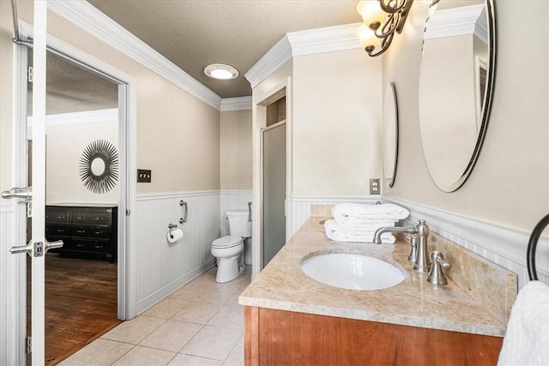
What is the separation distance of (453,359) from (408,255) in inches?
18.2

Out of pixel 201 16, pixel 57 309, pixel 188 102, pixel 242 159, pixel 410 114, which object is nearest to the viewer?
pixel 410 114

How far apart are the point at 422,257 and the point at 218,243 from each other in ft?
7.64

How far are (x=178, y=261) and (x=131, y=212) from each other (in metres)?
0.85

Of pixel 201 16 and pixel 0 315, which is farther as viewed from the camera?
pixel 201 16

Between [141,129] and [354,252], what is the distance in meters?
2.04

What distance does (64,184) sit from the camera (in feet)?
12.8

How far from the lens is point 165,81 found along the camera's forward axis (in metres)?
2.46

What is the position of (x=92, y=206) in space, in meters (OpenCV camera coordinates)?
(-2.59, 0.33, 3.44)

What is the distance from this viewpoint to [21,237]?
1276 mm

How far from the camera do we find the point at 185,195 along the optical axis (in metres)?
2.73

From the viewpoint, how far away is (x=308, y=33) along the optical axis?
1898 mm

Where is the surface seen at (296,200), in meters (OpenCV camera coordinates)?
(0.18, 0.14, 1.96)

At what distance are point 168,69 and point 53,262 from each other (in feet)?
10.3

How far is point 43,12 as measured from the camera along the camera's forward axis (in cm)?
82

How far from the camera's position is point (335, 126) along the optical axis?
6.26 feet

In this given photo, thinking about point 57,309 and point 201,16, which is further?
point 57,309

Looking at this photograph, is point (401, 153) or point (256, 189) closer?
point (401, 153)

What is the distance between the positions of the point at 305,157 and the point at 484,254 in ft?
4.69

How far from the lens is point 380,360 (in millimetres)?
575

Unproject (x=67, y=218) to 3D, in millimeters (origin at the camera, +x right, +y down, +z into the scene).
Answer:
(-2972, 504, 3475)

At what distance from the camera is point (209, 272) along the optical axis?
3131 mm

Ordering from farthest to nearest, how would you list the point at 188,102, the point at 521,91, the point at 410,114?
the point at 188,102 → the point at 410,114 → the point at 521,91
